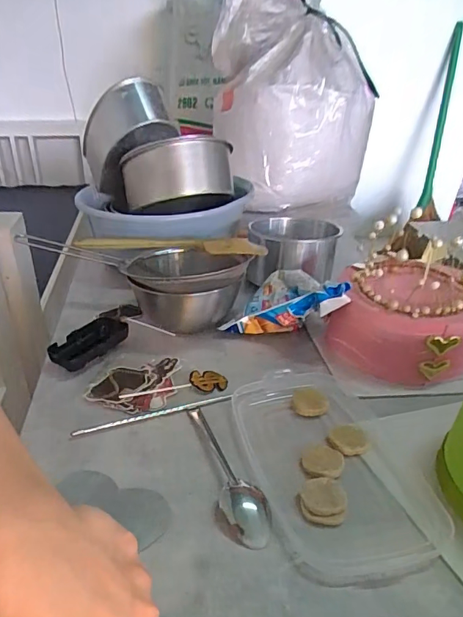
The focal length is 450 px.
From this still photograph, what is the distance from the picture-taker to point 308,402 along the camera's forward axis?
48.7 cm

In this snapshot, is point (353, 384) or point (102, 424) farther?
point (353, 384)

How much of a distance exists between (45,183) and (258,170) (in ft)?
5.03

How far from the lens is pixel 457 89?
2.29 m

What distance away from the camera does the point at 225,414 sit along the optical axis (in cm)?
47.7

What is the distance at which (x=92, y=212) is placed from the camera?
29.78 inches

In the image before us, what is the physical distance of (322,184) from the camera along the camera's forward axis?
116.6cm

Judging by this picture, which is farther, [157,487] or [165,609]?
[157,487]

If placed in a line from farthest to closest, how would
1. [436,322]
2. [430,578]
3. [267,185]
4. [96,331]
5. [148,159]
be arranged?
1. [267,185]
2. [148,159]
3. [96,331]
4. [436,322]
5. [430,578]

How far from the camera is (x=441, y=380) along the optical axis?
0.55 meters

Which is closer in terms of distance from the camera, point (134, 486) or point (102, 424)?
point (134, 486)

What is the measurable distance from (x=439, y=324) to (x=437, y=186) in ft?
7.68

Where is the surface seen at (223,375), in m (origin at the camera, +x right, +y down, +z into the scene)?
(-0.010, 0.085, 0.552)

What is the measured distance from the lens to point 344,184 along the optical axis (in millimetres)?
1186

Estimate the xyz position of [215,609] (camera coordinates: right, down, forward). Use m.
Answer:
(-0.010, 0.213, 0.281)

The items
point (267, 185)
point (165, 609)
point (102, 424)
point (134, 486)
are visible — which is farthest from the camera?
point (267, 185)

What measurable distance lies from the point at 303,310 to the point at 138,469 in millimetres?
290

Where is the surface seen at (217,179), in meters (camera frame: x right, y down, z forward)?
(-0.027, -0.190, 0.771)

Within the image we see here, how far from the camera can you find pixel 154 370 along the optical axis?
534 mm

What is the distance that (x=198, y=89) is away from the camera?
62.63 inches

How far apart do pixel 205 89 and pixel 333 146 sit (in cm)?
61.8

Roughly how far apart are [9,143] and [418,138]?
190.2 centimetres

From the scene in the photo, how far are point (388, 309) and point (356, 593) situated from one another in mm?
308
